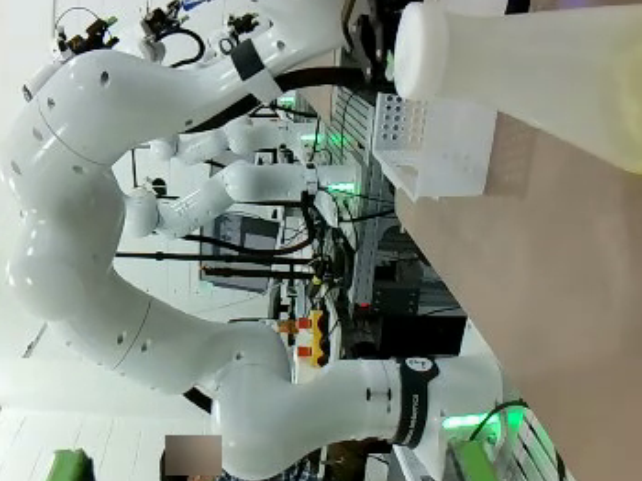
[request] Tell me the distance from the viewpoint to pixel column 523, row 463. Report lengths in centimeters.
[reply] about 80.2 centimeters
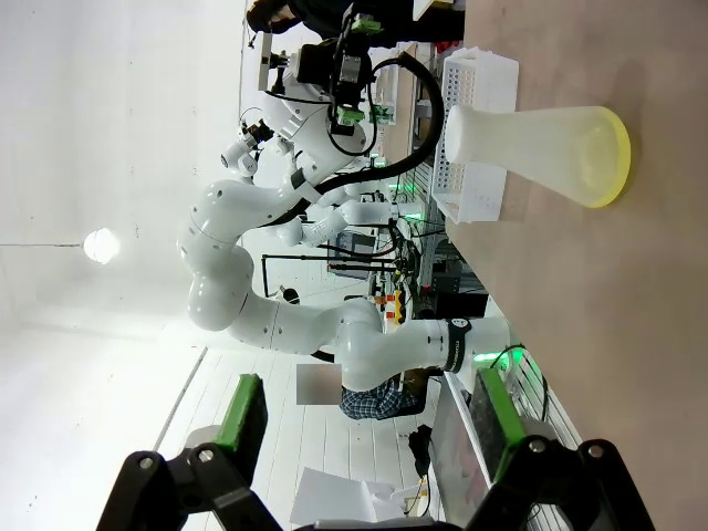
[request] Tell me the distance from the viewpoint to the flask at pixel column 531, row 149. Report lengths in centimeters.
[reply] about 32.7 centimeters
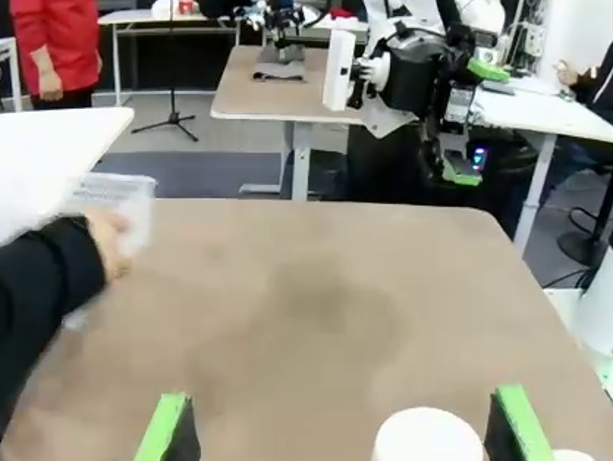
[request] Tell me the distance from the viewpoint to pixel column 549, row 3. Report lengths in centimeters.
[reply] about 405.9 centimeters
